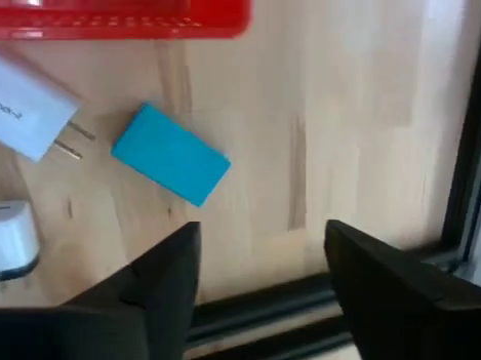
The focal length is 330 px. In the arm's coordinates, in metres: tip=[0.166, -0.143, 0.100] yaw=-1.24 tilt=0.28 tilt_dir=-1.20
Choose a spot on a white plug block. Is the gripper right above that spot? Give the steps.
White plug block: pixel (8, 103)
Where the gripper would land: (209, 155)
Error right in the image ≈ -0.097 m
Error up in the image ≈ 0.037 m
Image right, in the arm's axes = (cos(yaw), sin(yaw)) = (cos(-1.24), sin(-1.24)) = (0.325, -0.946)
Image up, in the arm's axes = (-sin(yaw), cos(yaw)) = (0.946, 0.325)
Move = error right * image right + error up * image up = -0.097 * (0.325, -0.946) + 0.037 * (0.946, 0.325) = (0.003, 0.104) m
New position = tip + move = (0.166, -0.143) + (0.003, 0.104) = (0.169, -0.039) m
Distance to move = sqrt(0.003^2 + 0.104^2) = 0.104 m
Lined up (within 0.02 m)? 0.104 >= 0.02, so no
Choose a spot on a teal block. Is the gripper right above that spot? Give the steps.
Teal block: pixel (171, 154)
Where the gripper would land: (209, 155)
Error right in the image ≈ -0.022 m
Error up in the image ≈ 0.002 m
Image right, in the arm's axes = (cos(yaw), sin(yaw)) = (cos(-1.24), sin(-1.24)) = (0.325, -0.946)
Image up, in the arm's axes = (-sin(yaw), cos(yaw)) = (0.946, 0.325)
Move = error right * image right + error up * image up = -0.022 * (0.325, -0.946) + 0.002 * (0.946, 0.325) = (-0.005, 0.021) m
New position = tip + move = (0.166, -0.143) + (-0.005, 0.021) = (0.161, -0.122) m
Distance to move = sqrt((-0.005)^2 + 0.021^2) = 0.022 m
Lined up (within 0.02 m)? 0.022 >= 0.02, so no
